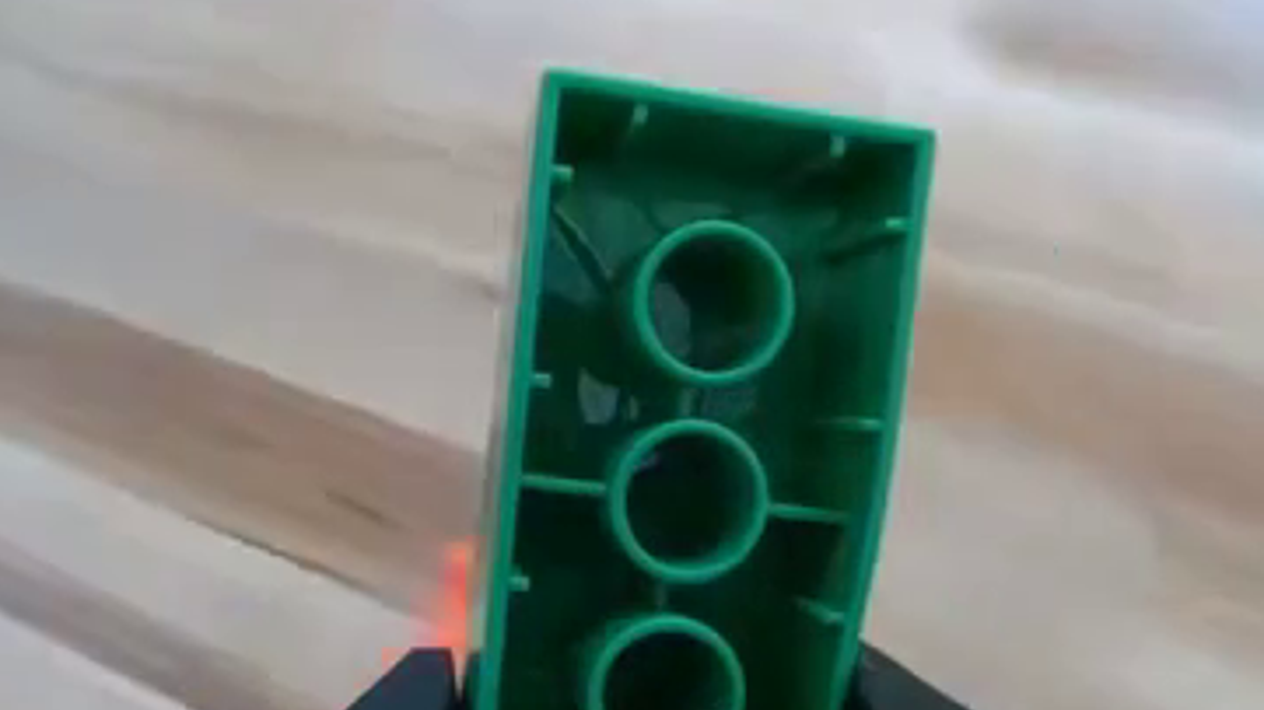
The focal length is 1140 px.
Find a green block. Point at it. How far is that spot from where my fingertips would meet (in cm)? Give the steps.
Where the fingertips would meet: at (624, 690), depth: about 10.9 cm
Green block: at (723, 211), depth: about 10.3 cm
Ahead = object depth - fingertip depth = 10.3 - 10.9 = -0.6 cm
Right of the fingertips: about 0.8 cm
Down from the fingertips: about -4.4 cm
Total distance = sqrt(ahead^2 + right^2 + down^2) = sqrt((-0.6)^2 + 0.8^2 + (-4.4)^2) = 4.5 cm
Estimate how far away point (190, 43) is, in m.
0.34
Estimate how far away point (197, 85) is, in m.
0.34
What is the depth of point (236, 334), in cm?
31.6
